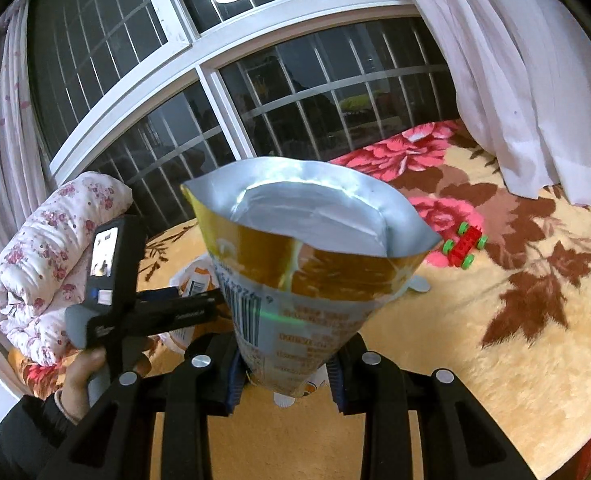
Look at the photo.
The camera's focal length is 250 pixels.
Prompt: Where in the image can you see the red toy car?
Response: x=464, y=248

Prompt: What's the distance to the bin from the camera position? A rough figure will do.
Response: No bin in view, so I can't say.

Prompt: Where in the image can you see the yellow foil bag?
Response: x=309, y=264

